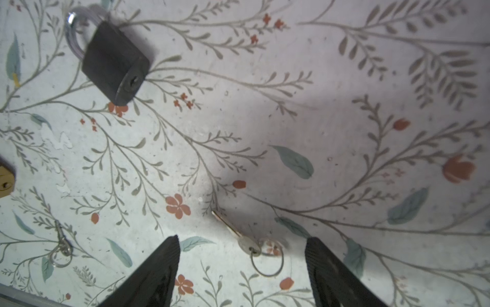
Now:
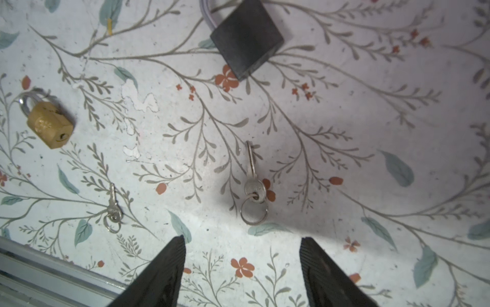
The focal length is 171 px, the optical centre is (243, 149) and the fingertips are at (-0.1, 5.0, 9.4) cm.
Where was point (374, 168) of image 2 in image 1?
[271, 165]
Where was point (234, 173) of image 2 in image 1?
[148, 193]
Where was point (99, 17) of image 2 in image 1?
[7, 73]
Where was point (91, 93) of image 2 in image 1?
[19, 142]
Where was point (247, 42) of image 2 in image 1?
[110, 68]
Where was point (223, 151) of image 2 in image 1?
[134, 174]
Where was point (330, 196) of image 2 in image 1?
[238, 201]
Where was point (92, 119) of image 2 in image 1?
[26, 165]
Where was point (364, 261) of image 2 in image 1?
[292, 264]
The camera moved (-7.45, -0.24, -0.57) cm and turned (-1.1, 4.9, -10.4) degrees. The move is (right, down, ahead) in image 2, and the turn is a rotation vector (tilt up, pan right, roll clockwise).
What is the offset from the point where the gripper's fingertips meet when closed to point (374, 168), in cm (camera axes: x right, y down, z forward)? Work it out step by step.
Match in image 1: (271, 165)
Lens distortion: small
Without the rotation = (271, 165) rotated by (1.1, -4.9, 10.4) degrees = (253, 165)
Shift in x = 253 - 374 = -121 px
Pixels from centre = 253 - 243 = 10 px
Depth = (focal length · move right - pixels from centre · move ahead) / shift = (171 · (-7.45) - 10 · (-0.57)) / (-121) = (-1273.95 - (-5.7)) / (-121) = -1268.25 / (-121) = 10.5 cm
Right of the camera = (x - centre x) · depth / focal length = (374 - 243) · 10.5 / 171 = 8.0 cm
Down from the camera = (y - centre y) · depth / focal length = (168 - 149) · 10.5 / 171 = 1.2 cm
From the fingertips = (right, down, depth) - fingertips = (8.0, 1.2, 10.5) - (-0.1, 5.0, 9.4) = (8.1, -3.8, 1.1) cm
Would closing now pinch that exact spot? no
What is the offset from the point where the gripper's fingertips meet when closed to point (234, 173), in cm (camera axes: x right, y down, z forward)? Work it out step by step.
Match in image 1: (148, 193)
Lens distortion: small
Without the rotation = (148, 193) rotated by (1.1, -4.9, 10.4) degrees = (122, 172)
Shift in x = 122 - 234 = -112 px
Pixels from centre = 122 - 243 = -121 px
Depth = (focal length · move right - pixels from centre · move ahead) / shift = (171 · (-7.45) - (-121) · (-0.57)) / (-112) = (-1273.95 - 68.97) / (-112) = -1342.92 / (-112) = 12.0 cm
Right of the camera ≈ -0.7 cm
Down from the camera ≈ 1.5 cm
From the fingertips = (right, down, depth) - fingertips = (-0.7, 1.5, 12.0) - (-0.1, 5.0, 9.4) = (-0.6, -3.5, 2.6) cm
Would closing now pinch that exact spot? no
